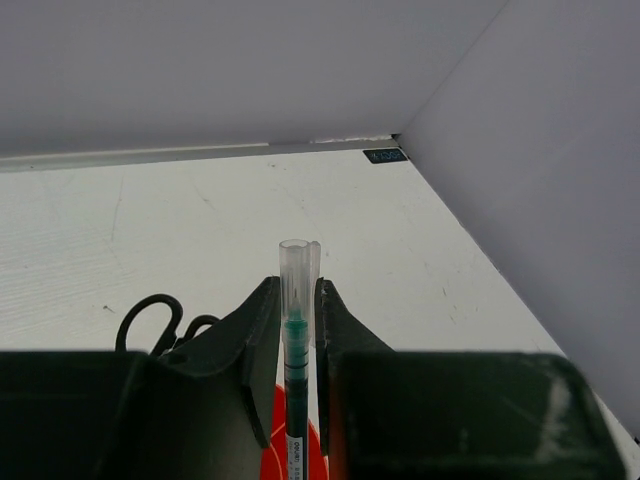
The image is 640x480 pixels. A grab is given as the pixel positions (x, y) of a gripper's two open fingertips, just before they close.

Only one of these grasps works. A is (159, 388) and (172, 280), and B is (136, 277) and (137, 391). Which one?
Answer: A

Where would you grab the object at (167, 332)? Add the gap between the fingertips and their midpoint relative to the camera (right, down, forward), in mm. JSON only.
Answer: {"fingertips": [[143, 392], [187, 281]], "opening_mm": 82, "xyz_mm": [-96, 58, 258]}

